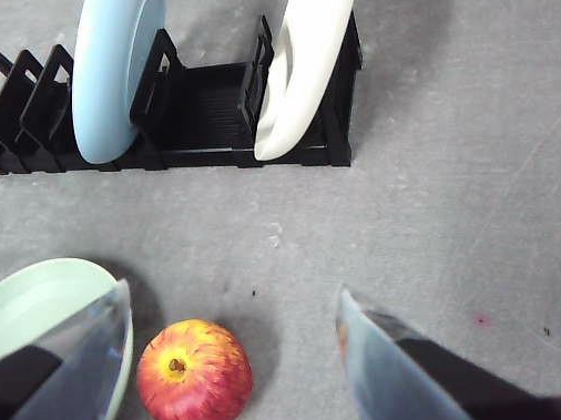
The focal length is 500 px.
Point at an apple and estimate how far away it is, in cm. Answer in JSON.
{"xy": [194, 375], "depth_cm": 30.7}
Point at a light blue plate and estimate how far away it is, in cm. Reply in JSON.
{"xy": [119, 43], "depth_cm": 35.4}
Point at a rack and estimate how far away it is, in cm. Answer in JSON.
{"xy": [192, 121], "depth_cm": 49.3}
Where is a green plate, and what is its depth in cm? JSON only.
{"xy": [10, 320], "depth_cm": 45.5}
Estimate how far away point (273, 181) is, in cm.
43.2
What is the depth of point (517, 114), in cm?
38.2
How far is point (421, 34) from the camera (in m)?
0.451
